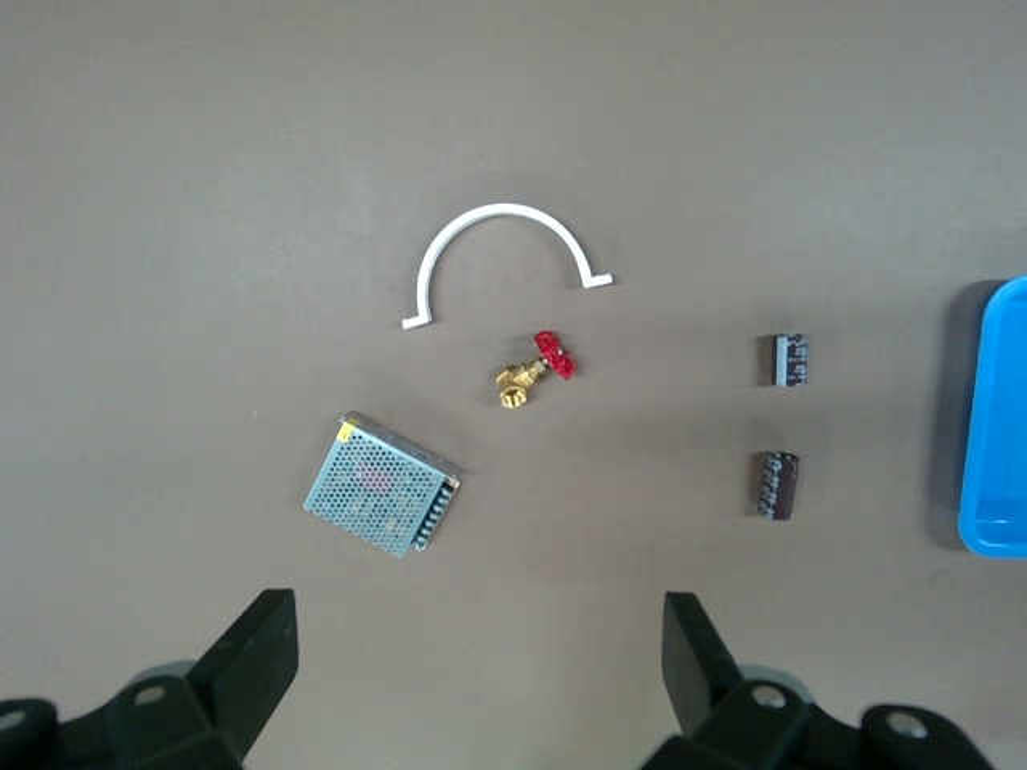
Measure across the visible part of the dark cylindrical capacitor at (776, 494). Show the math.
Real size ≈ 6.6 cm
Endpoints: (774, 519), (782, 452)
Size in the image = √((782 − 774)² + (519 − 452)²) = 67 px
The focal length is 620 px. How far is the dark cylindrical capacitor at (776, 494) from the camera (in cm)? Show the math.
Distance from the camera = focal length × real size / size in the image = 620 × 6.6 / 67 = 61.1 cm
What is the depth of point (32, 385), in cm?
63.6
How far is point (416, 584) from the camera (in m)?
0.656
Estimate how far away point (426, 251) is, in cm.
59.2
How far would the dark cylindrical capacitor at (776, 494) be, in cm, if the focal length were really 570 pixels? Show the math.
Distance from the camera = focal length × real size / size in the image = 570 × 6.6 / 67 = 56.1 cm
